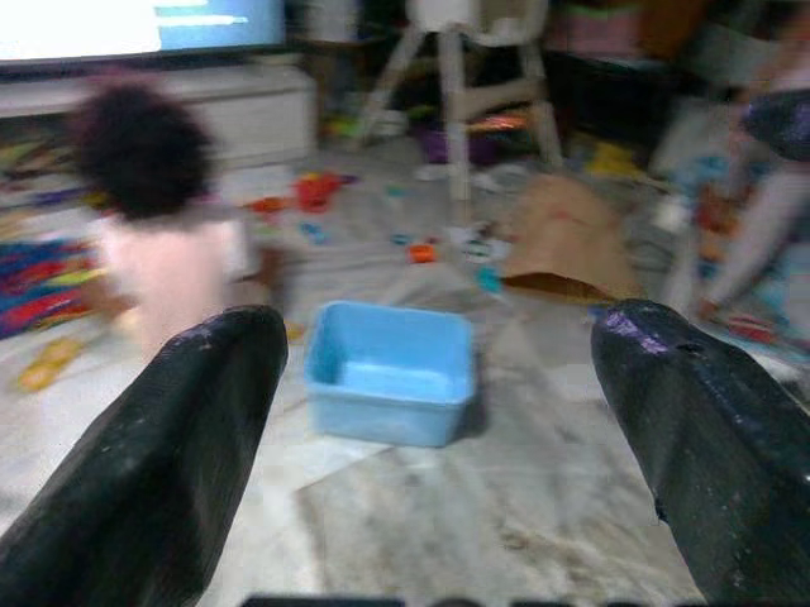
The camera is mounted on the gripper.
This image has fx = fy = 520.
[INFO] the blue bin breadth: 12.1 in.
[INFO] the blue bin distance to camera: 35.9 in.
